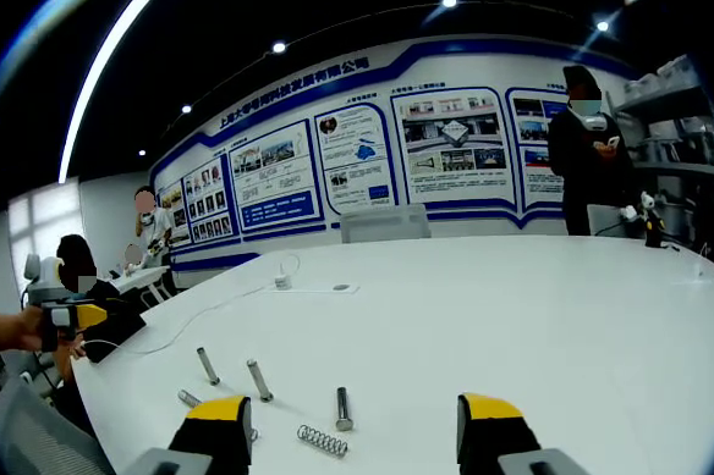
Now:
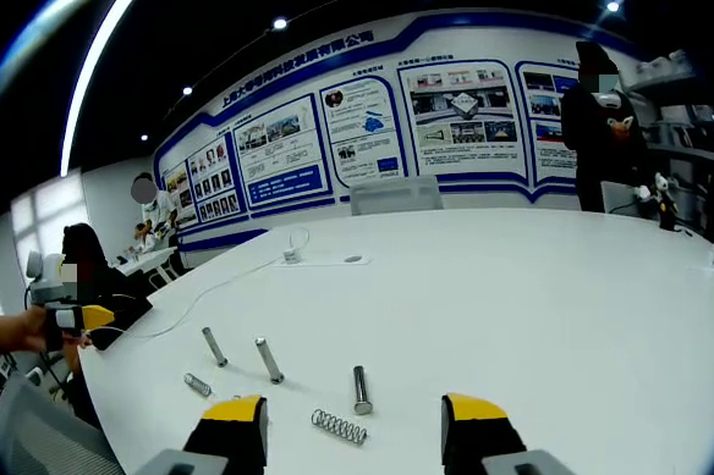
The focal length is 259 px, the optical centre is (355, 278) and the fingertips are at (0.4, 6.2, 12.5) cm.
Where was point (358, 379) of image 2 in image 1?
[341, 398]
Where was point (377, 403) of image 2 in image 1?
[357, 421]
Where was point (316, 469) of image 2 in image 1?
out of view
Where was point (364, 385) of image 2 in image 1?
[346, 404]
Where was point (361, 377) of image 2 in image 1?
[343, 397]
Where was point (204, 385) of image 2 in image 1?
[197, 401]
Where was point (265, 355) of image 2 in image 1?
[256, 376]
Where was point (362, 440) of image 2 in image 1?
[343, 453]
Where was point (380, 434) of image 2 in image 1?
[362, 449]
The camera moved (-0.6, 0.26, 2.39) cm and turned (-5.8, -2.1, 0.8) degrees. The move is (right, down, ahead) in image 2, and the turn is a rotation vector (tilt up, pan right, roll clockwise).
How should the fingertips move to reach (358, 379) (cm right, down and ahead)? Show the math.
Match in image 1: (341, 398)
Lens distortion: too large to triangulate
Depth ≈ 23.8 cm
Right of the camera ≈ 0.3 cm
Down from the camera ≈ 9.8 cm
From the fingertips = (right, down, depth) − fingertips = (0.3, 9.8, 23.8) − (0.4, 6.2, 12.5) = (-0.1, 3.6, 11.3) cm
Would the fingertips close on that exact spot? no
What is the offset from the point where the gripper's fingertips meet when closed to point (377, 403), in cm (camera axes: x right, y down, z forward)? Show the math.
Match in image 1: (357, 421)
Lens distortion: too large to triangulate
Depth ≈ 22.1 cm
Right of the camera ≈ 2.0 cm
Down from the camera ≈ 11.7 cm
From the fingertips = (right, down, depth) − fingertips = (2.0, 11.7, 22.1) − (0.4, 6.2, 12.5) = (1.6, 5.5, 9.6) cm
Would the fingertips close on that exact spot? no
